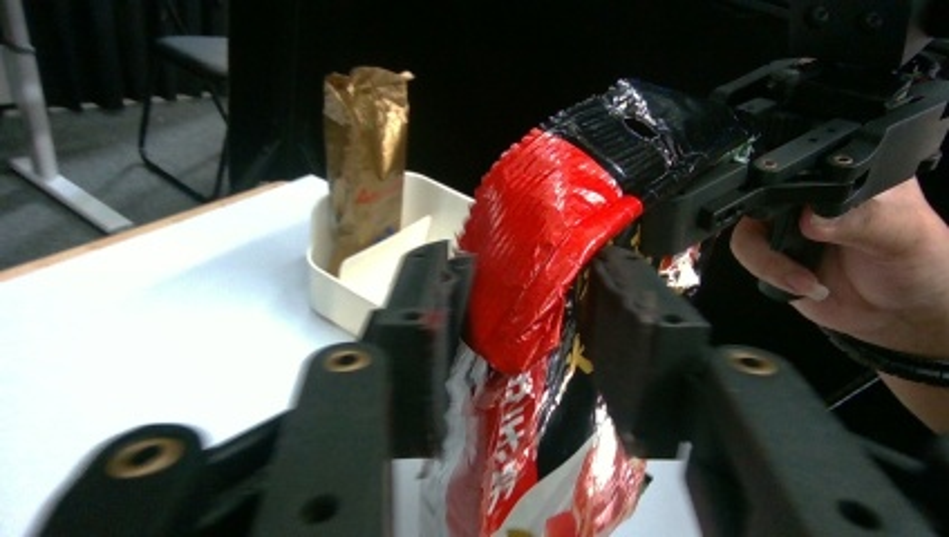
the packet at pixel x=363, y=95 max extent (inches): 5.4
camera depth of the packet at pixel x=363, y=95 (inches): 13.6
